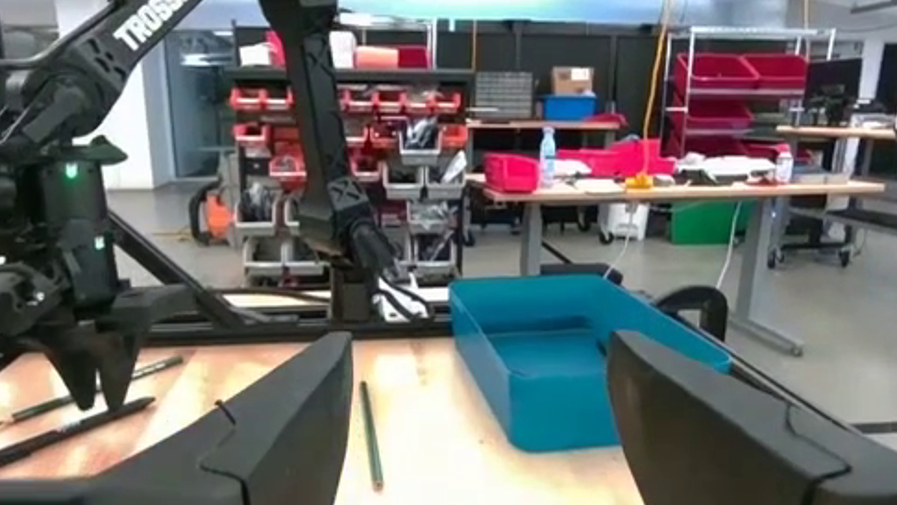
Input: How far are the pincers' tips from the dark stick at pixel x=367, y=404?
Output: 442 mm
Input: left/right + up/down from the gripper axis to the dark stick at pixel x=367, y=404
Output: left: 60 mm; down: 257 mm
